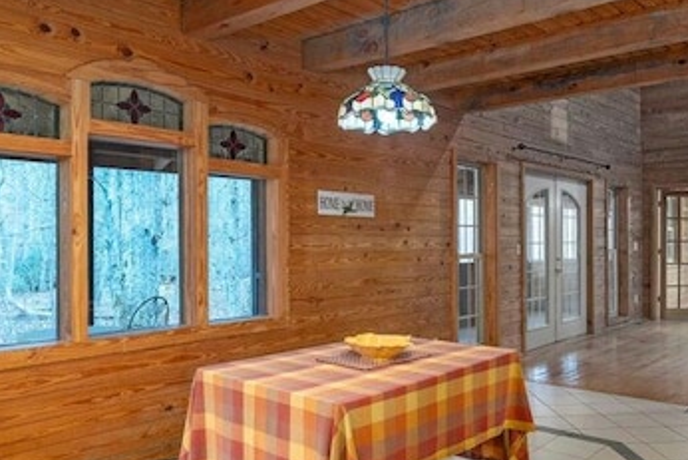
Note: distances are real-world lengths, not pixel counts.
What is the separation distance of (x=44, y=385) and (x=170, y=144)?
144 cm

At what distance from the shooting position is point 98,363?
3.43 metres

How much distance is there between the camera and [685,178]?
9.05 m

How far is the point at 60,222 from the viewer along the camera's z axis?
3.40 m

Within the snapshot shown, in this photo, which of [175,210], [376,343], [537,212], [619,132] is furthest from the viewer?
[619,132]

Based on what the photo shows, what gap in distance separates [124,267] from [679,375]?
4.82m

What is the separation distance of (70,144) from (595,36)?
313 centimetres

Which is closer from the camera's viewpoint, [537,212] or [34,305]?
[34,305]

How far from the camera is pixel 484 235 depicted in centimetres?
627

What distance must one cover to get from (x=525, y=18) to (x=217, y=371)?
2.35 meters

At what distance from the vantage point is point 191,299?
3.84 metres

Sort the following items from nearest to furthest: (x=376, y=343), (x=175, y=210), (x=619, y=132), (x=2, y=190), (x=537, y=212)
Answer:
(x=376, y=343) < (x=2, y=190) < (x=175, y=210) < (x=537, y=212) < (x=619, y=132)

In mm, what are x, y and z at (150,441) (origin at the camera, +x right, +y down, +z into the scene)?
(-1080, 1190, 3647)

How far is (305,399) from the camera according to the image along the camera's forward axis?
2.15 metres

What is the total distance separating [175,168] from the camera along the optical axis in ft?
12.7

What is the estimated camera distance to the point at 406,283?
17.1 feet

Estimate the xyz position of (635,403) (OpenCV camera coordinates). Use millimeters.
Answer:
(2236, 1327, 4670)

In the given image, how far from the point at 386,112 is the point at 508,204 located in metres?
4.24

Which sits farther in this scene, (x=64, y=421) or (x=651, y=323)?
(x=651, y=323)

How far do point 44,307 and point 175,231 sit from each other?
0.83 meters

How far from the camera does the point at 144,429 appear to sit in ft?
11.9

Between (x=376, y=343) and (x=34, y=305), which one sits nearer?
(x=376, y=343)

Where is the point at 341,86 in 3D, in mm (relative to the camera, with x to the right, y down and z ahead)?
(-10, -1059, 4745)
